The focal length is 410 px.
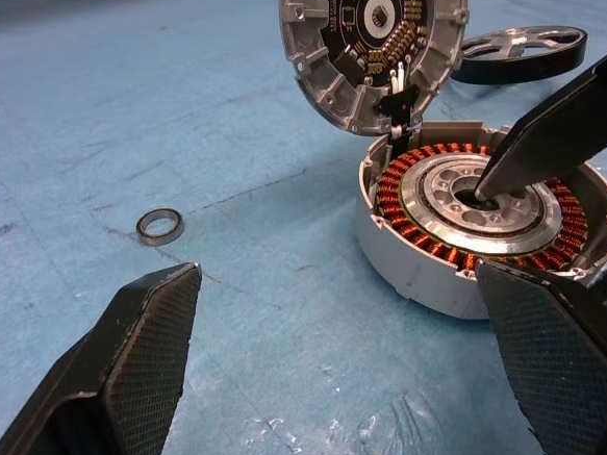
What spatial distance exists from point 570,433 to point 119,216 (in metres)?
0.179

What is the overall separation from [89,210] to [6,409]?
9.1cm

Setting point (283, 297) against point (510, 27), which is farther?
point (510, 27)

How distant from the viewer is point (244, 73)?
0.960ft

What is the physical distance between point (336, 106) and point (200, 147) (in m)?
0.099

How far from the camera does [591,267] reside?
4.98 inches

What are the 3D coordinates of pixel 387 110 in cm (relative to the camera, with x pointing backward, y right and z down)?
(-16.5, 3.4, -4.7)

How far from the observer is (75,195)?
19.5cm

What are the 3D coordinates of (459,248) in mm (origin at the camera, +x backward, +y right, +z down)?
(-136, 52, 7)

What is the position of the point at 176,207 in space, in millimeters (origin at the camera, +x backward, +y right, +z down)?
(-190, -59, -9)

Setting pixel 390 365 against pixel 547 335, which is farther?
pixel 390 365

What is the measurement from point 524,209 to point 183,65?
10.04 inches

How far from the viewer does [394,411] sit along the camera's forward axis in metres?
0.122

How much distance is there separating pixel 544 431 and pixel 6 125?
11.41 inches

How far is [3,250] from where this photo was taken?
0.168 m

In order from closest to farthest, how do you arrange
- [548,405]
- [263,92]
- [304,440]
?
1. [548,405]
2. [304,440]
3. [263,92]

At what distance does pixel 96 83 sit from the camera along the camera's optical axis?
280 mm

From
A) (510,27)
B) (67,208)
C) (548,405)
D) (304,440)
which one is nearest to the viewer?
(548,405)

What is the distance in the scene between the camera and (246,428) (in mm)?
119

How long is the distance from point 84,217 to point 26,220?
0.99 inches

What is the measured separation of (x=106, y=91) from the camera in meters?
0.273

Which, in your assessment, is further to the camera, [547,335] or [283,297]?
[283,297]

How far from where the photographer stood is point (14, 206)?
7.38 inches
